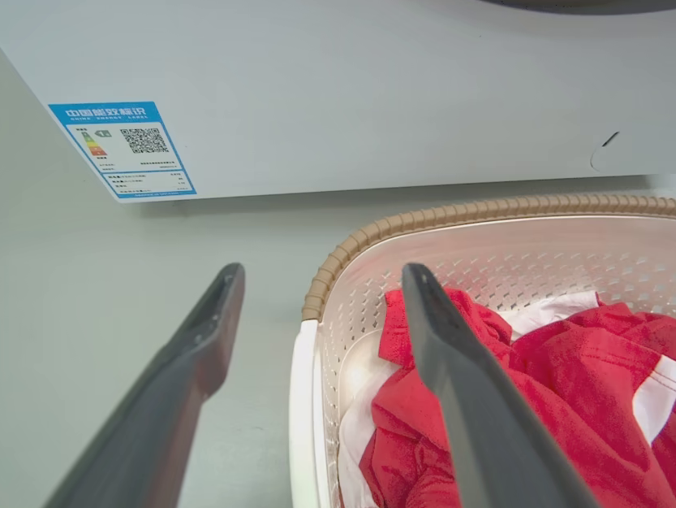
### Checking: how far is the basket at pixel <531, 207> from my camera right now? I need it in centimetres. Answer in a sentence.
Seen from the camera, the basket at pixel <531, 207> lies at a depth of 23.8 centimetres.

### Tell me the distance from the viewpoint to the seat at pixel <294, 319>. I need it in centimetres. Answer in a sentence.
I can't find the seat in this picture.

